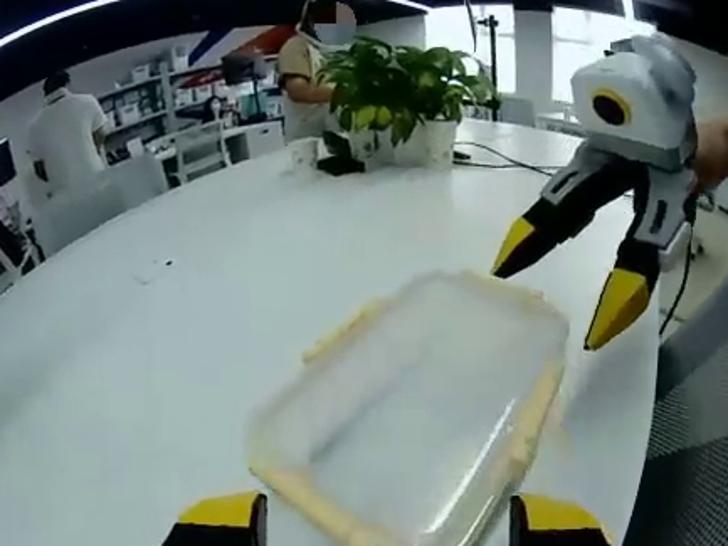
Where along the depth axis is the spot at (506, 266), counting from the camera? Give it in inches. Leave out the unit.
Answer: 8.9
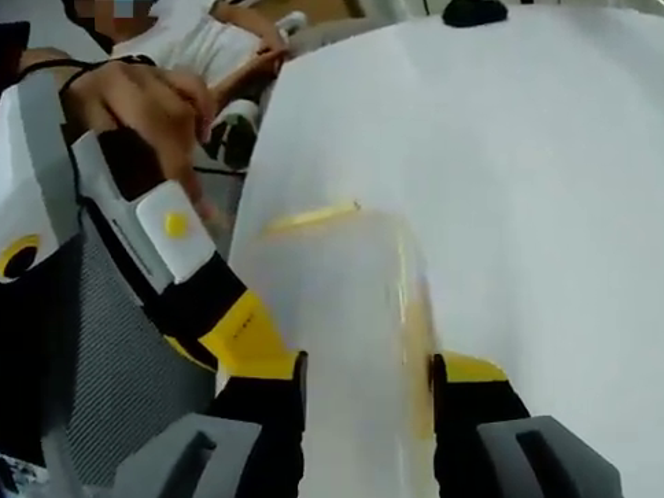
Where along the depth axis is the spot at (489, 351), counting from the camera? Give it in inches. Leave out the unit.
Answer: 6.0
